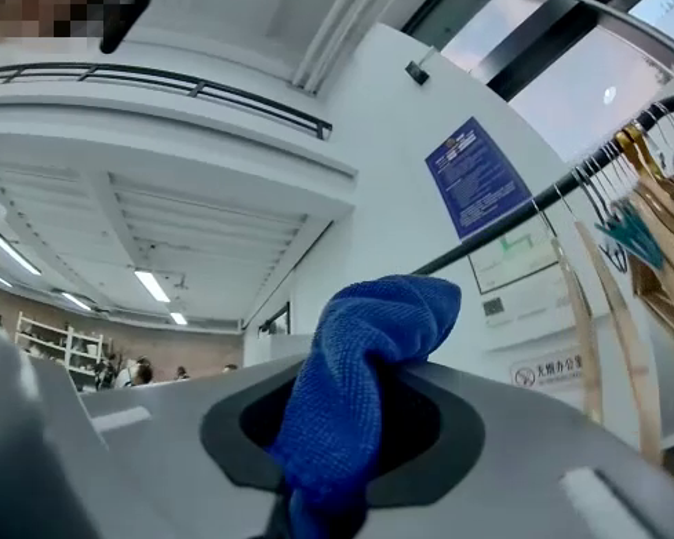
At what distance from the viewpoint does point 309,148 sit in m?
1.287

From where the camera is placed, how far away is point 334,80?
2.268 metres

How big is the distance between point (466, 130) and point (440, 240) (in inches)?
19.50

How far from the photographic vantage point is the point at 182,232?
1.876 m

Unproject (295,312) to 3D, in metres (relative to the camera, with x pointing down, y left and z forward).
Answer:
(0.467, 0.451, 2.256)

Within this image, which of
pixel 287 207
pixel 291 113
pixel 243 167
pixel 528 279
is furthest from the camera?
pixel 291 113

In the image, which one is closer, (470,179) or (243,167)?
(470,179)

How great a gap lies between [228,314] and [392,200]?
496.7cm

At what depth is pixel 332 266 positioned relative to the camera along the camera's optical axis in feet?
5.413

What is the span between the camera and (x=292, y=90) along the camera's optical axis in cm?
236.1

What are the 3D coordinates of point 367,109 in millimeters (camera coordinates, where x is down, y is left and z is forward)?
(-1312, -234, 1424)

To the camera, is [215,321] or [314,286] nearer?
[314,286]

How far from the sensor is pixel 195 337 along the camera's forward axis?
4967 millimetres

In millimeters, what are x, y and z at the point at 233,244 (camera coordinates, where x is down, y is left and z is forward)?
(-265, 1161, 2220)

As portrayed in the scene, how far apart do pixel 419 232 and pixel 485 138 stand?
48.7cm

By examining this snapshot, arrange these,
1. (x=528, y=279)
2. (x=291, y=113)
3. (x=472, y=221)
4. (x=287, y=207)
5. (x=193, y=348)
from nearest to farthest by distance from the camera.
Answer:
1. (x=528, y=279)
2. (x=472, y=221)
3. (x=287, y=207)
4. (x=291, y=113)
5. (x=193, y=348)

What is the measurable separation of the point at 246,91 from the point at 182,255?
1.995 metres

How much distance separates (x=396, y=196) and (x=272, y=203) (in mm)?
821

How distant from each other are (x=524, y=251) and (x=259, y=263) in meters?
2.718

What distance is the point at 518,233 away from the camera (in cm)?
51.3

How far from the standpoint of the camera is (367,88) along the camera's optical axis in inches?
57.32

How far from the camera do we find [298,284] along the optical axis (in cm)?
228.3

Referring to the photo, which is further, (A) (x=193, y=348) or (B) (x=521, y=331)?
(A) (x=193, y=348)
